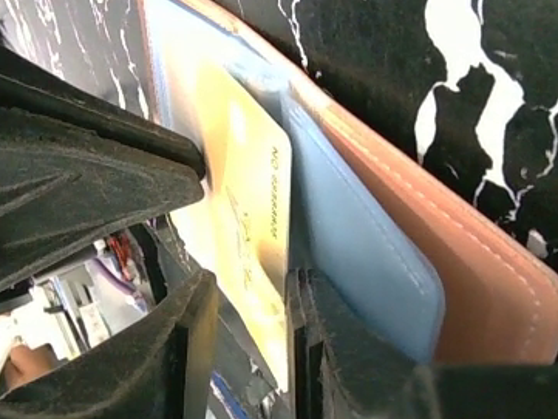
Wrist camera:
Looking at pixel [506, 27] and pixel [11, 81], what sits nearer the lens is pixel [506, 27].
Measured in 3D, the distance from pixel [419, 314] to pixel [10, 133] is 11 centimeters.
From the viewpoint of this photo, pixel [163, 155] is 17 centimeters away.
